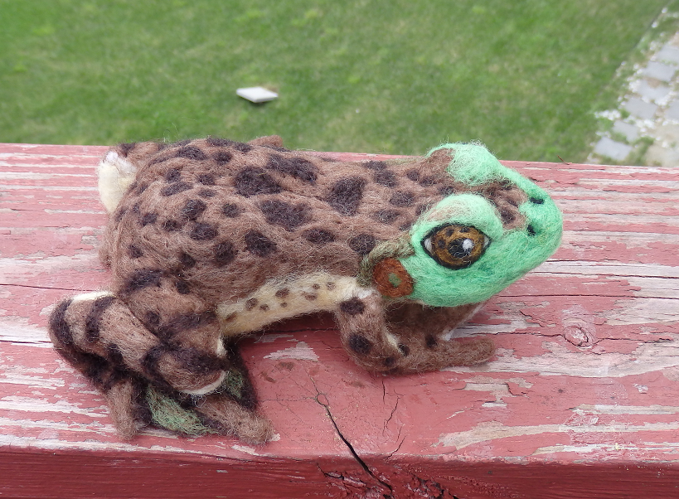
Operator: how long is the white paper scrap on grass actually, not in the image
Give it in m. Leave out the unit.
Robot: 0.18
